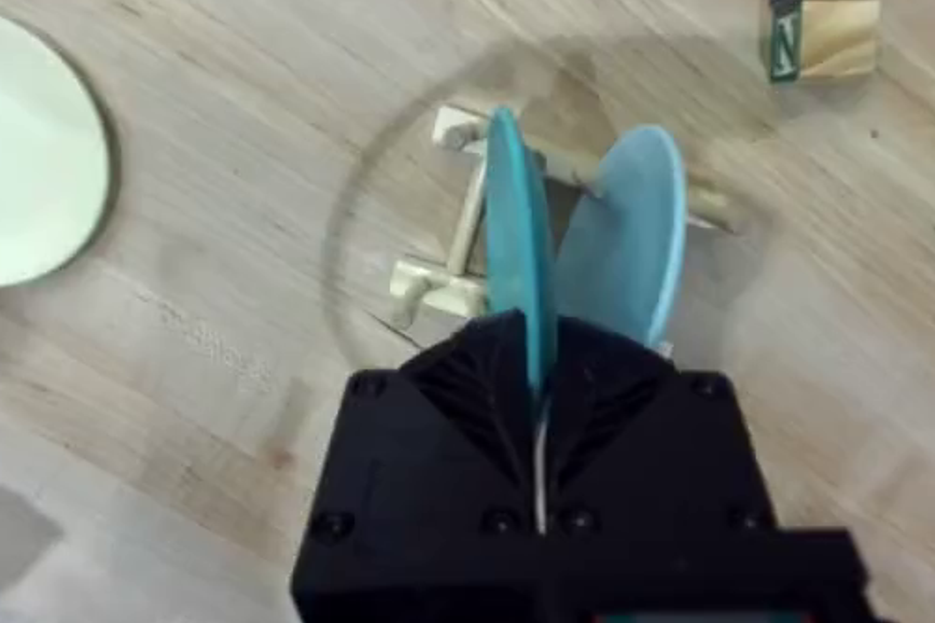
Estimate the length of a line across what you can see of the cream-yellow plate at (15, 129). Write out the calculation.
Physical size ≈ 10.6 cm
Edge pixels: (19, 27), (19, 282)
Size in pixels = 282 − 27 = 255 px
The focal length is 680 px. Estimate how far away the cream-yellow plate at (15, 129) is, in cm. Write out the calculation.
Depth = focal length × physical size ÷ size in pixels = 680 × 10.6 ÷ 255 = 28.3 cm
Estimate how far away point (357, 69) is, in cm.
28.6
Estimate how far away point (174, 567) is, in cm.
33.5
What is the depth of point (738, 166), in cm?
29.9
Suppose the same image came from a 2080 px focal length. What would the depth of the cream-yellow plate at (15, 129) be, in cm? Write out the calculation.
Depth = focal length × physical size ÷ size in pixels = 2080 × 10.6 ÷ 255 = 86.5 cm
